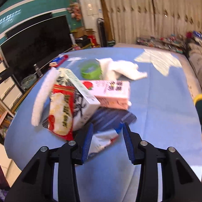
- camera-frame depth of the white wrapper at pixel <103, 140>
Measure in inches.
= 5.8
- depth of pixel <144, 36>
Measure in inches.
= 79.2
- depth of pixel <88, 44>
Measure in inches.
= 76.2
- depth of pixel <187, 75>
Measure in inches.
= 37.6
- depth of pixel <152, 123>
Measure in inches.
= 6.5
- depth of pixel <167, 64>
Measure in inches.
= 11.1
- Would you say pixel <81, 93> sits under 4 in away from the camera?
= No
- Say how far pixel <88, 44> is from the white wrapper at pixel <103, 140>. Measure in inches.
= 89.9
